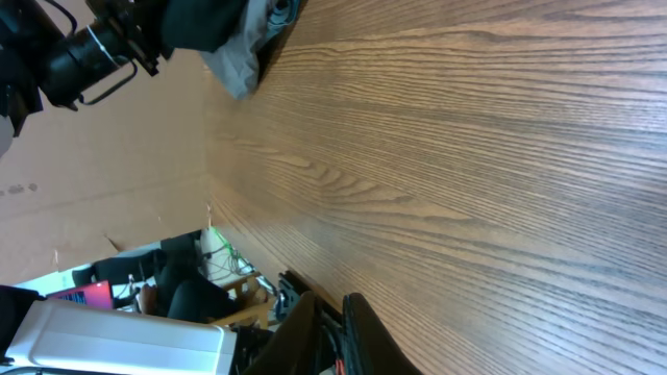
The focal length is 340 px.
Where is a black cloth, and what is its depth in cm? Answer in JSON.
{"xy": [200, 21], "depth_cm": 44.4}
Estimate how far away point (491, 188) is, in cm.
28.6
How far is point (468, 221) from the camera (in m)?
0.306
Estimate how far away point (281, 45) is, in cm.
51.7
